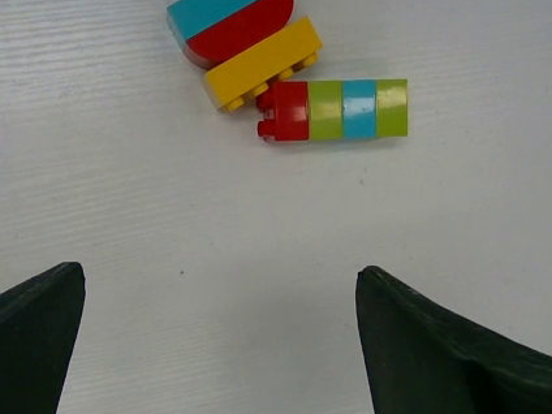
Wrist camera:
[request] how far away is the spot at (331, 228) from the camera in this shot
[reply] The spot at (331, 228) sits about 31.8 cm away.
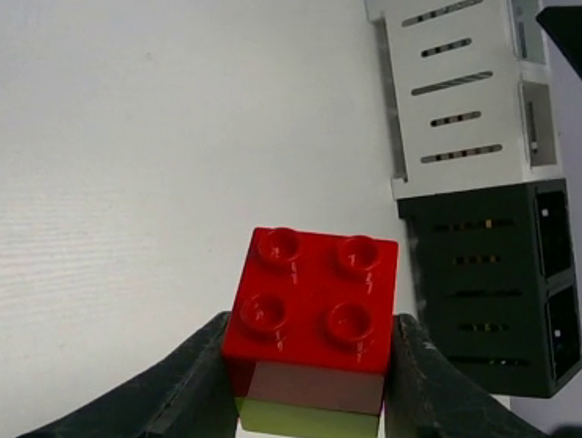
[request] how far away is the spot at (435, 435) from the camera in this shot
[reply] The spot at (435, 435) sits about 7.5 cm away.
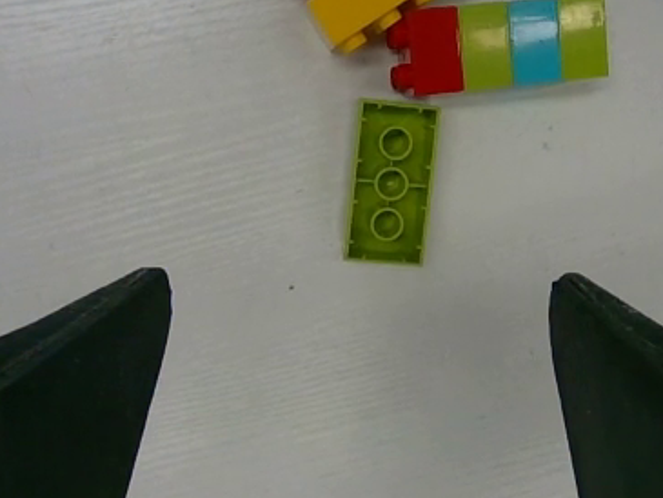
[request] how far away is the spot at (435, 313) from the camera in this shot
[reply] The spot at (435, 313) sits about 30.6 cm away.
